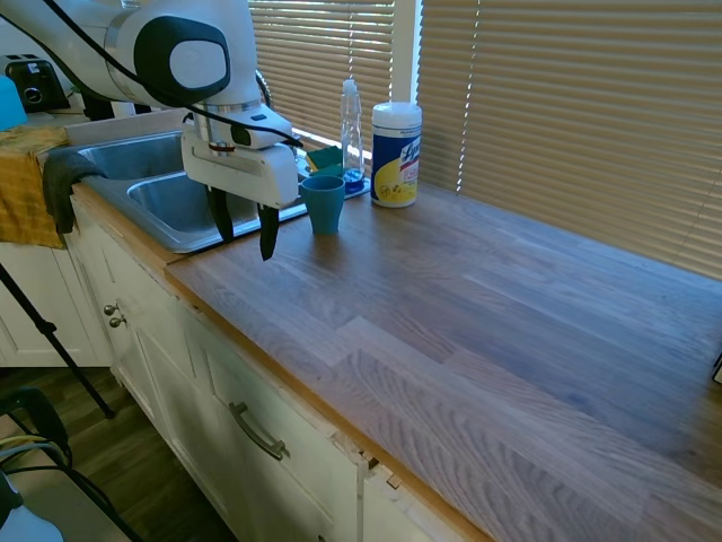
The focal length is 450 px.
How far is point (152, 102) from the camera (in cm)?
46.3
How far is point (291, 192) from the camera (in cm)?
57.2
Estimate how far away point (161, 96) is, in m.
0.45
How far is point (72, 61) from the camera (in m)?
0.47
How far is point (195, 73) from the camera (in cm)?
45.6
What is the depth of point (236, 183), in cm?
59.9
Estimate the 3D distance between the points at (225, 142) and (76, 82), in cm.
16.7
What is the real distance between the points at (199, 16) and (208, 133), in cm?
13.1
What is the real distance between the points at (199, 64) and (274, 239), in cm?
25.5
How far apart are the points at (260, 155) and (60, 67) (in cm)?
22.8
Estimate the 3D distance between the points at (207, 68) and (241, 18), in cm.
8.5
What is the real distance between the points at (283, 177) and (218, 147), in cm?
9.8
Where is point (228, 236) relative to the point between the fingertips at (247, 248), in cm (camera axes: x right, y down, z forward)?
-3.3, -2.0, 1.3
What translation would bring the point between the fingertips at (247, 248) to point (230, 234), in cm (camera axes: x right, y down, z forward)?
-3.0, -2.4, 1.5
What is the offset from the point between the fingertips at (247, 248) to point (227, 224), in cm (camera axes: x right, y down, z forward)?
-3.2, -3.8, 0.3
